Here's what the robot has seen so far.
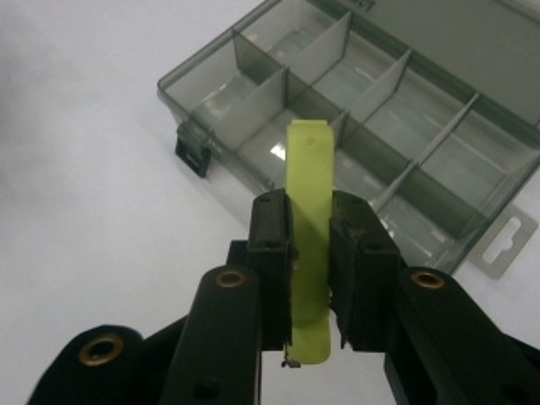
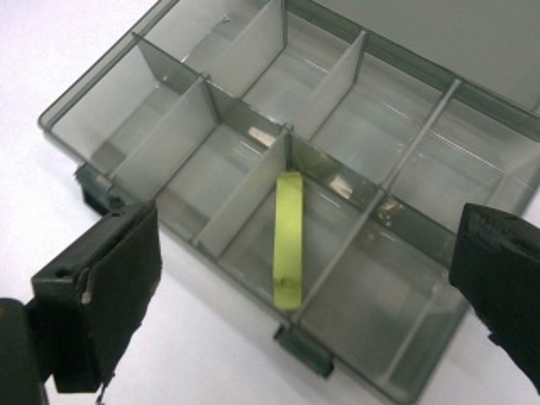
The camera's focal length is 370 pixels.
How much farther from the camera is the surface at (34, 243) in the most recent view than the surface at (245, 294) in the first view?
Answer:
0.124 m.
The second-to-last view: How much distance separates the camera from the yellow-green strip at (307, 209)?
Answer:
Roughly 0.091 m.
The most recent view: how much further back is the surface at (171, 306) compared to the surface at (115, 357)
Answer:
Roughly 0.104 m.
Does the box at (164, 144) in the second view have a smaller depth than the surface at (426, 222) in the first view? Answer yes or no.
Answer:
Yes.
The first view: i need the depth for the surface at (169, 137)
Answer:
Roughly 0.255 m.
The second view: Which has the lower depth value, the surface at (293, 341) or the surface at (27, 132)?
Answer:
The surface at (293, 341).
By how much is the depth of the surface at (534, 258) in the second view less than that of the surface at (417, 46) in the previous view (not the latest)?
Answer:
0.200 m.
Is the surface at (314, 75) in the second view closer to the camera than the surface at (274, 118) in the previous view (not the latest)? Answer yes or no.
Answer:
Yes.
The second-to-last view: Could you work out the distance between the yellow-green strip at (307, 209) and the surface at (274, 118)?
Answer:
Roughly 0.176 m.
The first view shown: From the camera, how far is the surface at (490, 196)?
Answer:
Roughly 0.229 m.
